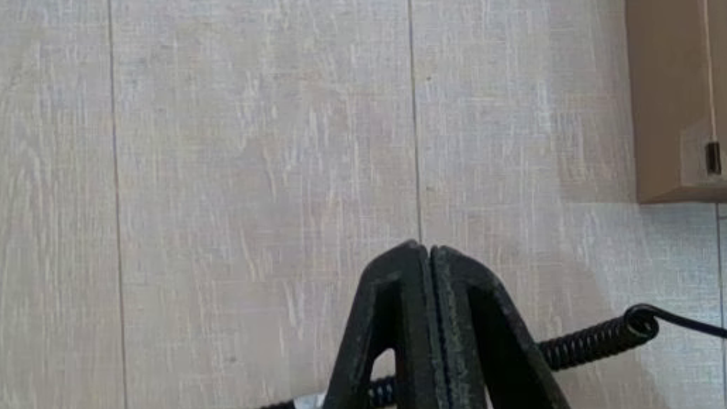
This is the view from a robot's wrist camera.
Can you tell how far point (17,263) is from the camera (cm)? 63.7
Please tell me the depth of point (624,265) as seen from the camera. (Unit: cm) 65.1
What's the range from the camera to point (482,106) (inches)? 26.2
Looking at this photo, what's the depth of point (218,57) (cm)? 66.3
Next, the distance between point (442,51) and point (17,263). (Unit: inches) 13.1
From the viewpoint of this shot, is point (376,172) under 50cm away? Nope.
